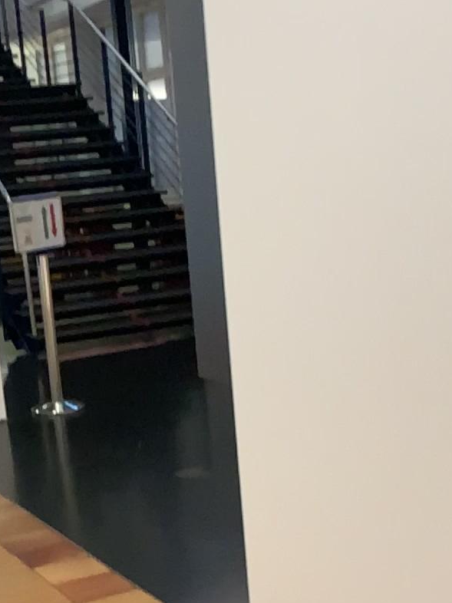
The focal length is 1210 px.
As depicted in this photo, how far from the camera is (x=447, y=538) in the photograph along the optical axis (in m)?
2.65

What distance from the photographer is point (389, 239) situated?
271cm

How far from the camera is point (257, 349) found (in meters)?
3.31

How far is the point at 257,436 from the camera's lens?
3.35m

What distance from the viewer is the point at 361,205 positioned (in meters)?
2.79

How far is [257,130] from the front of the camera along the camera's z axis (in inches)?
125

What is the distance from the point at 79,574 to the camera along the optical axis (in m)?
4.59
